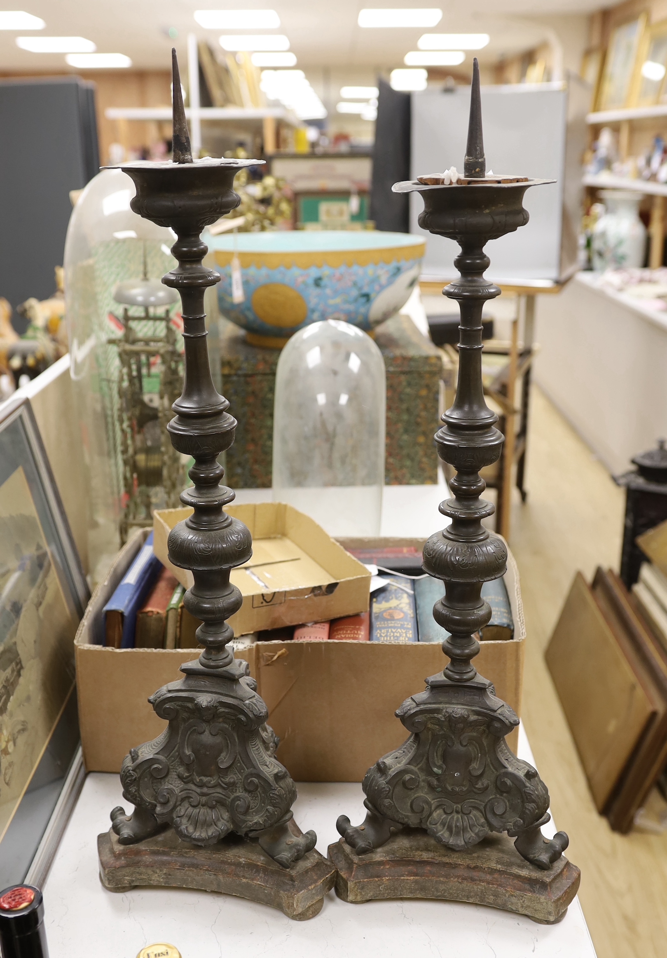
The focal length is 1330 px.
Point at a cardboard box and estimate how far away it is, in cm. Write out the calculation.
Location: (289, 679)
Endpoints: (78, 691), (519, 683)
Apparent size = √((519 - 78)² + (691 - 683)²) = 441 px
True size ≈ 45.9 cm
Distance = focal length · true size / apparent size = 1330 · 45.9 / 441 = 138.4 cm
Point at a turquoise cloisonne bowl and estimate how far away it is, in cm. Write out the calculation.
Location: (316, 278)
Endpoints: (218, 287), (419, 270)
Apparent size = √((419 - 218)² + (287 - 270)²) = 202 px
True size ≈ 29.2 cm
Distance = focal length · true size / apparent size = 1330 · 29.2 / 202 = 192.3 cm
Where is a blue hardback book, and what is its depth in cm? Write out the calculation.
Location: (130, 598)
Endpoints: (111, 646), (152, 534)
Apparent size = √((152 - 111)² + (646 - 534)²) = 119 px
True size ≈ 12.9 cm
Distance = focal length · true size / apparent size = 1330 · 12.9 / 119 = 144.2 cm
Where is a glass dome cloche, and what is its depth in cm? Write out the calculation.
Location: (122, 359)
Endpoints: (101, 575), (113, 170)
Apparent size = √((113 - 101)² + (575 - 170)²) = 405 px
True size ≈ 52.7 cm
Distance = focal length · true size / apparent size = 1330 · 52.7 / 405 = 173.1 cm
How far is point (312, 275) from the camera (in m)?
1.888
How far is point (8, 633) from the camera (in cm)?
132.9
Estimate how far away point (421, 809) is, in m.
1.258
